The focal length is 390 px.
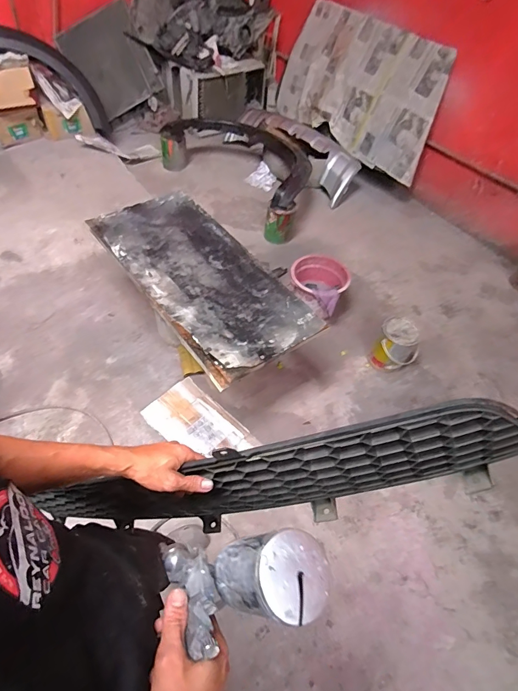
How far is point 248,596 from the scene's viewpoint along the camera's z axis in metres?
0.32

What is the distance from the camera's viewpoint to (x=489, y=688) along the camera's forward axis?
1.06 meters

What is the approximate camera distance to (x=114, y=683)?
265 millimetres

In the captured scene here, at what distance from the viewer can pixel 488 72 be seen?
227.9cm

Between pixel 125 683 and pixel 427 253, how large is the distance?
244.0 cm

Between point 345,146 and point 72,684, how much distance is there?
2.90m

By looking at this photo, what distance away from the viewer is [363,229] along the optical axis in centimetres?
241.0

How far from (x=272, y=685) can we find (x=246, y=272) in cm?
137.8

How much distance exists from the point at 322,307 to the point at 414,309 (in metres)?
0.56

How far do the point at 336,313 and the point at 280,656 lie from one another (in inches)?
57.97

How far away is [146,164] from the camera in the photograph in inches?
104.00

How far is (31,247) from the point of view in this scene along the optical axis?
2.02 m

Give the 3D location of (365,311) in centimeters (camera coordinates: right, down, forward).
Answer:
(52.7, -15.4, 204.7)

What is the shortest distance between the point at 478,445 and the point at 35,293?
197.3 centimetres

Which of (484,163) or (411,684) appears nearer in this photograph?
(411,684)

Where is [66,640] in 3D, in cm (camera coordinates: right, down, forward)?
(-13.4, 20.4, 23.3)

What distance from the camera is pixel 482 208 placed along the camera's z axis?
2362 millimetres

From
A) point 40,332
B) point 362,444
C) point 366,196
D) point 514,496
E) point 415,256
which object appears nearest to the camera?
point 362,444

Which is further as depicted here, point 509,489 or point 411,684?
point 509,489

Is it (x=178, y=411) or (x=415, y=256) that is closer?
(x=178, y=411)

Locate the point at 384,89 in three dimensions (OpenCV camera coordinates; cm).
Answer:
(68.2, -139.4, 244.4)

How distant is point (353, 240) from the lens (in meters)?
2.34

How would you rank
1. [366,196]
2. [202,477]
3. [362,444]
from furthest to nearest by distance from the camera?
1. [366,196]
2. [202,477]
3. [362,444]
